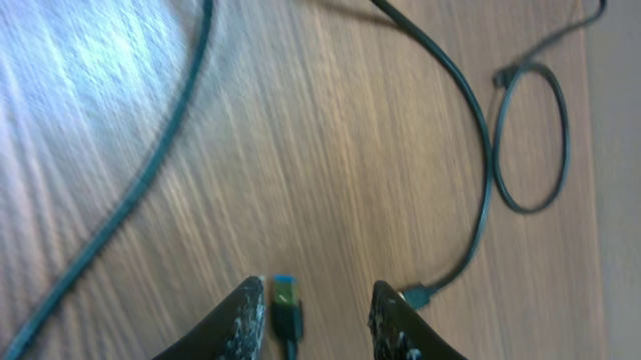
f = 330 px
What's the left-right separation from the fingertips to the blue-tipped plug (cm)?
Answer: left by 1.7cm
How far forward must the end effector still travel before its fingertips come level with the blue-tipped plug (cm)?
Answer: 4.8cm
